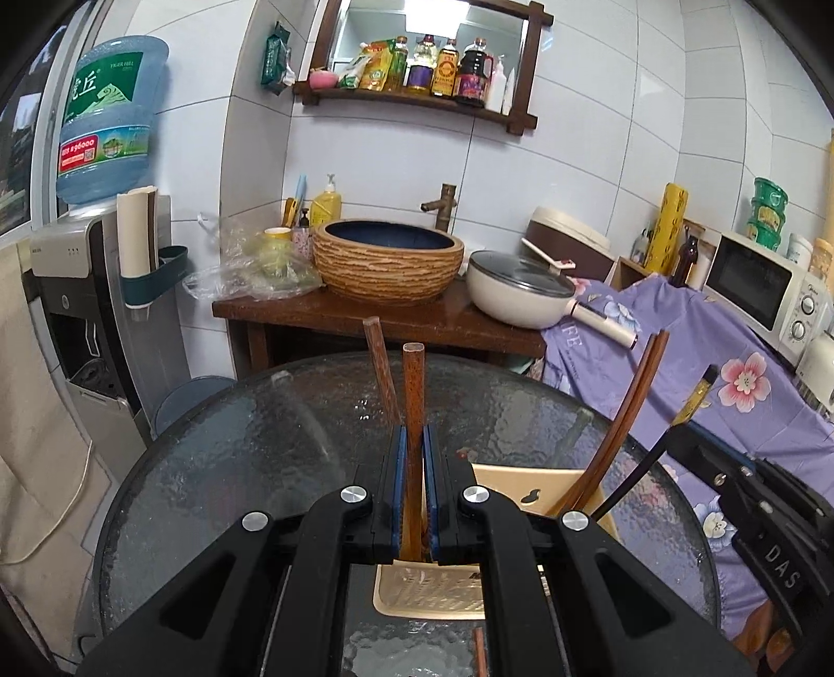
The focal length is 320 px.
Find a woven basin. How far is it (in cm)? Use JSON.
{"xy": [380, 262], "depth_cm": 63.3}
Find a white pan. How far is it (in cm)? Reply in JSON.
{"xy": [511, 287], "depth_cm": 66.6}
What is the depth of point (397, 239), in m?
0.91
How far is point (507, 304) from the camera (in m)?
0.69
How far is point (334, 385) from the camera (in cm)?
47.1
